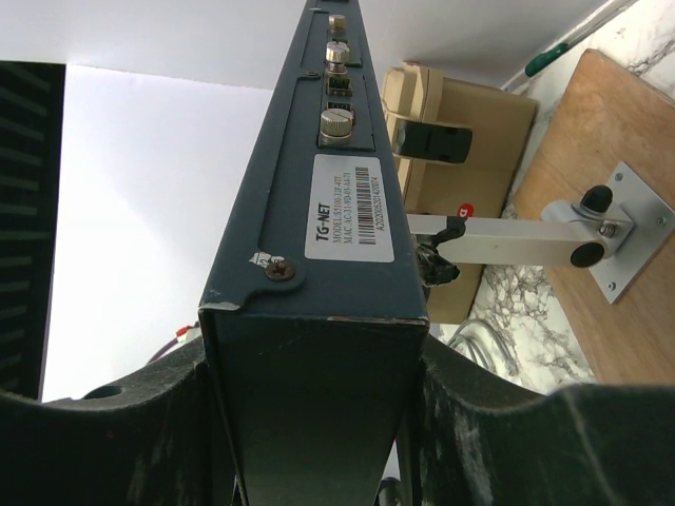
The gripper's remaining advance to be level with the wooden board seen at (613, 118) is 29.6cm.
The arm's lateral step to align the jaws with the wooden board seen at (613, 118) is 28.7cm right.
